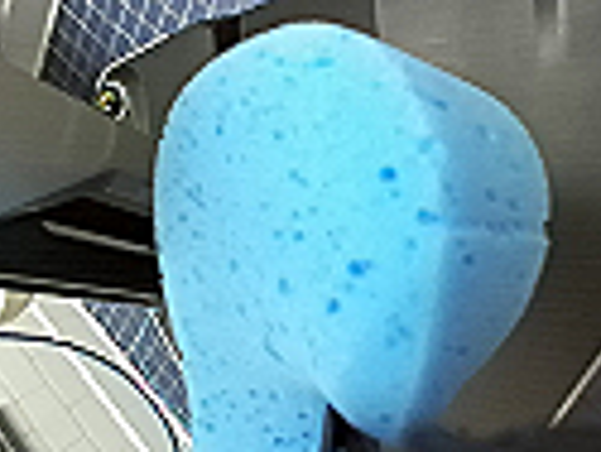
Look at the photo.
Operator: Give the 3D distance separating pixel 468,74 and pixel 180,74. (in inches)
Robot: 13.1in.
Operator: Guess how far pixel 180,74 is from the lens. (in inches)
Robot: 20.1in.
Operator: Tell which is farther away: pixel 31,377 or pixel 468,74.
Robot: Pixel 31,377.
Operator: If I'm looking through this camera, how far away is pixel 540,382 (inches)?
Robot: 13.6in.
